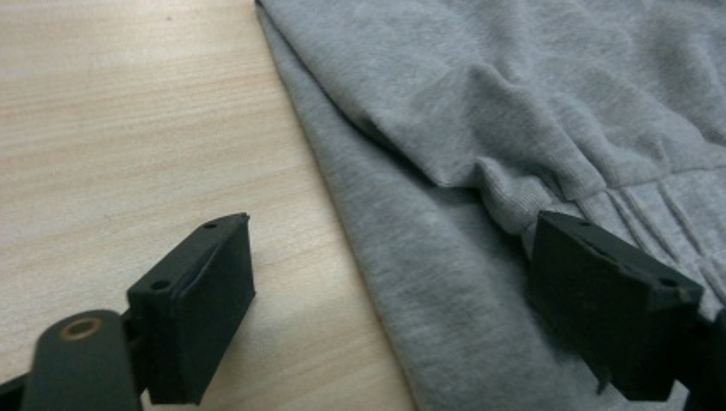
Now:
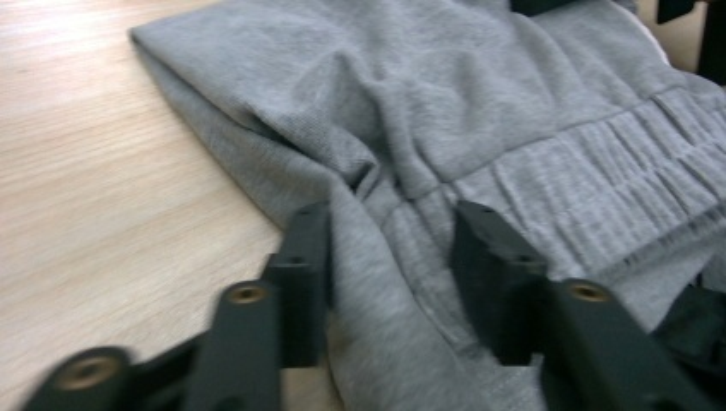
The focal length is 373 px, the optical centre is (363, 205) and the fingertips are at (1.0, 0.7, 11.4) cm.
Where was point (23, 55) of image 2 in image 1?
[168, 3]
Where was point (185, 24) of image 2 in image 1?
[311, 1]
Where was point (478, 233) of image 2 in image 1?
[591, 249]
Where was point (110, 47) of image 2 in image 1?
[238, 5]
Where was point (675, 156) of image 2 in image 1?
out of view
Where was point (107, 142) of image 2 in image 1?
[236, 96]
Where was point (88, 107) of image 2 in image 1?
[222, 60]
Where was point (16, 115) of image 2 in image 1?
[162, 59]
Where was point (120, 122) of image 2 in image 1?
[249, 79]
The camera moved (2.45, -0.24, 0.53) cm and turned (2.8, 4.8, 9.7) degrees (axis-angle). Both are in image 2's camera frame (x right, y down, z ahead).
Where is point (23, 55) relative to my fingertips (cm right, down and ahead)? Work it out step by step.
In image 1: (168, 3)
Lens distortion: small
Corrected for the turn = (168, 3) rotated by (-2.8, -4.8, -9.7) degrees = (100, 55)
Shift in x = 100 - 23 = 77 px
Pixels from centre = 100 - 363 = -263 px
Depth = (focal length * move right - pixels from centre * move ahead) / shift = (373 * 2.45 - (-263) * 0.53) / 77 = (913.85 - (-139.39)) / 77 = 1053.24 / 77 = 13.7 cm
Right of the camera = (x - centre x) * depth / focal length = (23 - 363) * 13.7 / 373 = -12.5 cm
Down from the camera = (y - centre y) * depth / focal length = (55 - 205) * 13.7 / 373 = -5.5 cm
From the fingertips = (right, down, depth) - fingertips = (-12.5, -5.5, 13.7) - (1.0, 0.7, 11.4) = (-13.5, -6.2, 2.3) cm
Is that point where the fingertips would close? no
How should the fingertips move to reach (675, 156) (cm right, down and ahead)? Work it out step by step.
In image 1: out of view, so can't triangulate
Depth ~ 15.0 cm
Right of the camera ~ 12.7 cm
Down from the camera ~ -2.0 cm
From the fingertips = (right, down, depth) - fingertips = (12.7, -2.0, 15.0) - (1.0, 0.7, 11.4) = (11.7, -2.7, 3.6) cm
Is that point where the fingertips would close? no
